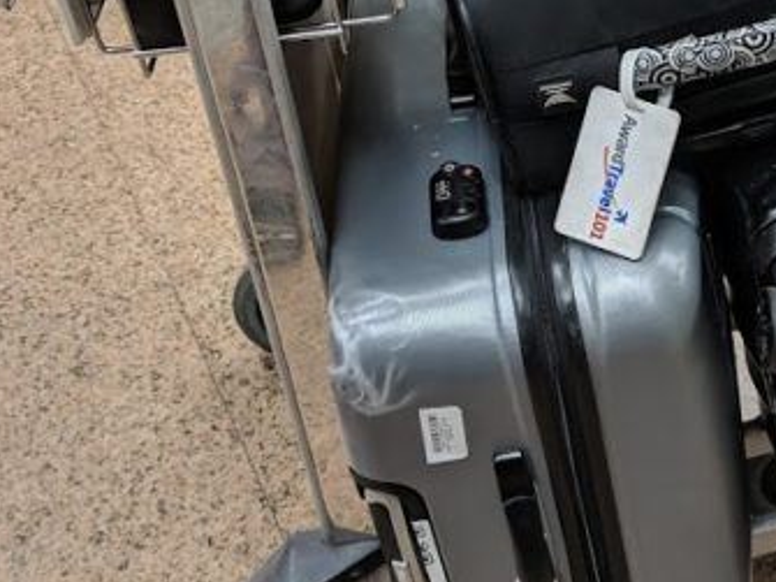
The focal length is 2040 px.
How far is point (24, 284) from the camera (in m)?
2.05
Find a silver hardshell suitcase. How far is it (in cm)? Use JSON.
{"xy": [531, 406], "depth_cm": 129.9}
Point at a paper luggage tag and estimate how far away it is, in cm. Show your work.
Position in the image: (617, 172)
Edges: (598, 249), (635, 100)
Span in the image = √((635 - 598)² + (249 - 100)²) = 154 px
Real span ≈ 9.6 cm
Depth = focal length · real span / span in the image = 2040 · 9.6 / 154 = 127.2 cm
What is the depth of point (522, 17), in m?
1.26
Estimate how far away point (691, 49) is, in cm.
126.1
